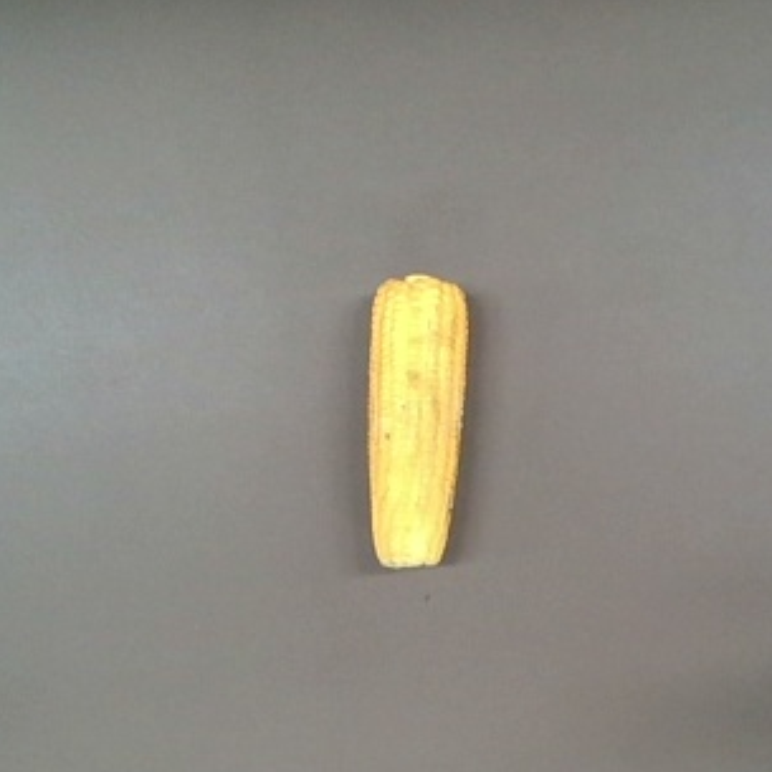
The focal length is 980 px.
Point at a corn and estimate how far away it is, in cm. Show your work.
Pixel: (418, 310)
Edges: (410, 566), (421, 275)
Span in pixels = √((421 − 410)² + (566 − 275)²) = 291 px
Real span ≈ 15.3 cm
Depth = focal length × real span / span in pixels = 980 × 15.3 / 291 = 51.5 cm
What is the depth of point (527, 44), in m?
0.537
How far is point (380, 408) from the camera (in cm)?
51.6
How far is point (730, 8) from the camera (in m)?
0.538
